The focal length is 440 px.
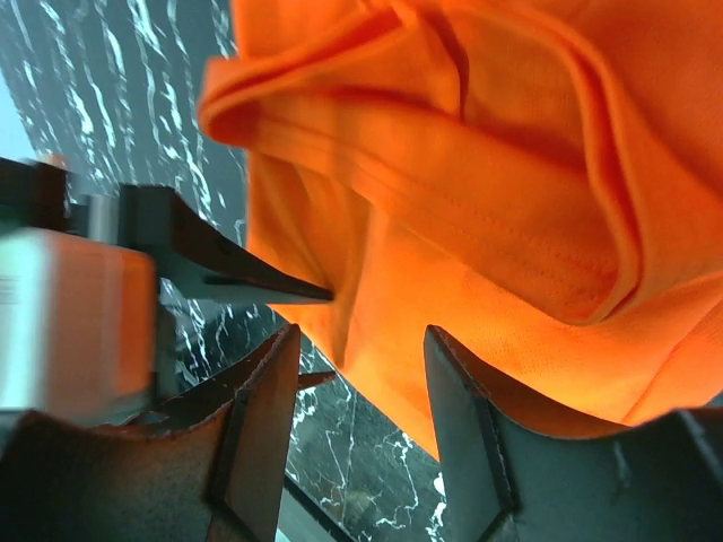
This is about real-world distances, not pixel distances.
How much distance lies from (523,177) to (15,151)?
2.382 feet

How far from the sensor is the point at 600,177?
0.11 m

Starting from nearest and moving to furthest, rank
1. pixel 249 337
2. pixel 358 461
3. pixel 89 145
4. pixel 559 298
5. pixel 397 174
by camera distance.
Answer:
pixel 559 298 < pixel 397 174 < pixel 358 461 < pixel 249 337 < pixel 89 145

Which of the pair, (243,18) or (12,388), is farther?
(243,18)

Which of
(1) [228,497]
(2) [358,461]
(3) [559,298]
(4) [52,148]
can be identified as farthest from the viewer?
(4) [52,148]

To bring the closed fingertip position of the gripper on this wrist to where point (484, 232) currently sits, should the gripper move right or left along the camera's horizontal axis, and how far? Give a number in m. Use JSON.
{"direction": "right", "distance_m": 0.041}

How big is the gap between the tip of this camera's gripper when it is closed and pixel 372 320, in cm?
5.5

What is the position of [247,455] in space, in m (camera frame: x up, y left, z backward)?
(-0.034, 0.022, -0.082)

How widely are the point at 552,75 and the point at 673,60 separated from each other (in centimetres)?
2.7

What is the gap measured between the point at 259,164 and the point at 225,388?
0.15 metres

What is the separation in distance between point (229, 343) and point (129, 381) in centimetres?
32.6

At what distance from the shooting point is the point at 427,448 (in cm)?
20.7

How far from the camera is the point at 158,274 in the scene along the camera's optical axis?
17.4 cm

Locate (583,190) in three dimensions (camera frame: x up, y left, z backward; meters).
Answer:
(0.024, -0.060, -0.122)

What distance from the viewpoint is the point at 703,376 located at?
128mm

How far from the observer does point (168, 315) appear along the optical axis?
0.20 metres

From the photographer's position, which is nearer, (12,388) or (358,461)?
(12,388)

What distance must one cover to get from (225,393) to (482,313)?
0.353 feet

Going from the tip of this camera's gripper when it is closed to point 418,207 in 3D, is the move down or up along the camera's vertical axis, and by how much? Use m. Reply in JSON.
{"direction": "up", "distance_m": 0.044}

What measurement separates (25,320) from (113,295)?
0.053 feet

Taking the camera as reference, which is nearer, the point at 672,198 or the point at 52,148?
the point at 672,198

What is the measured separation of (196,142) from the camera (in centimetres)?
28.8

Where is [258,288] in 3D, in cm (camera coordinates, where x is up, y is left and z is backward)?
(-0.6, 4.9, -20.1)

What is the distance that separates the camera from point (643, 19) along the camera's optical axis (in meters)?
0.10

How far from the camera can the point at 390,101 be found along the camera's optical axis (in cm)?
15.3

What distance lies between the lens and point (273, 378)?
105mm

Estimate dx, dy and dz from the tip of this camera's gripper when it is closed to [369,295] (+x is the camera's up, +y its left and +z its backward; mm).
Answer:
(11, -4, -51)
